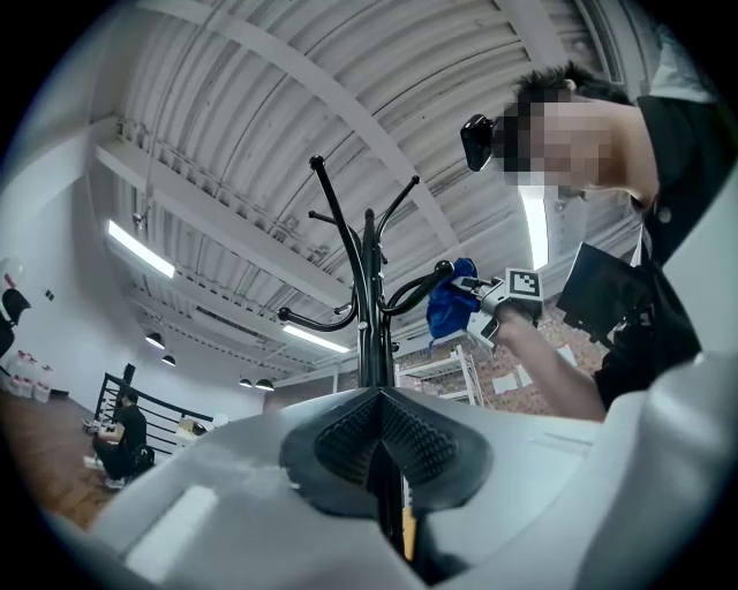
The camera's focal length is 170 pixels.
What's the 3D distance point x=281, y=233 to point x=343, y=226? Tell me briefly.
approx 2.04 meters
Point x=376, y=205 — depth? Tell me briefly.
About 1.64 meters from the camera.
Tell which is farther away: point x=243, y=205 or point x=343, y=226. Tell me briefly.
It would be point x=243, y=205.
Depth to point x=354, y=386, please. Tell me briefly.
It's 3.65 meters away.
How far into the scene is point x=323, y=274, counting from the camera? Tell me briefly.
About 2.28 meters from the camera.
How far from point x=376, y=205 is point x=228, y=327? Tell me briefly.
Approximately 3.55 meters.
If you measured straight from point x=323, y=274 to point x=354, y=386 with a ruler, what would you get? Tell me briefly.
Just about 2.67 meters.
